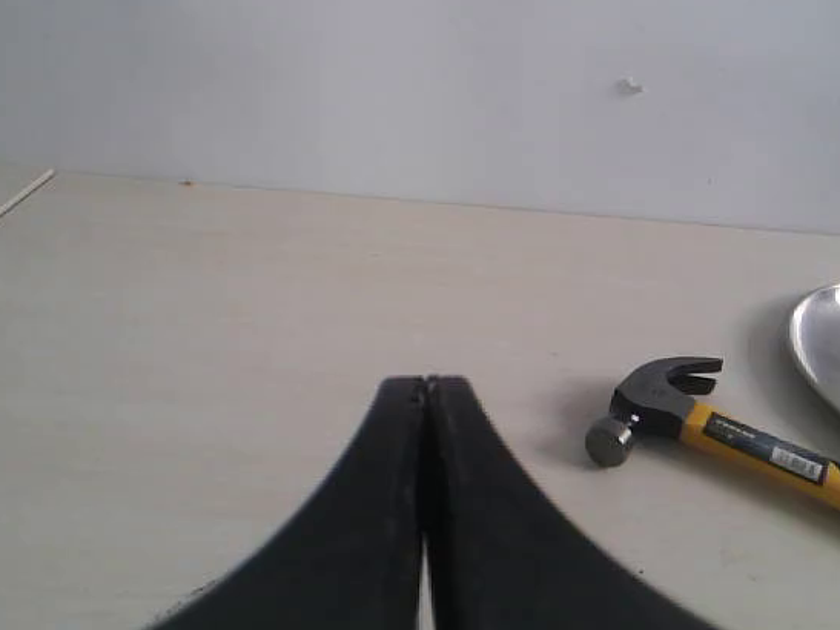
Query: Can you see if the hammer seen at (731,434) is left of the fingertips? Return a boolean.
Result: false
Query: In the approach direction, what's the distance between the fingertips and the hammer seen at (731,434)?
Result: around 244 mm
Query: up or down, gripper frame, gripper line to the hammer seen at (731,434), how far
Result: down: 175 mm
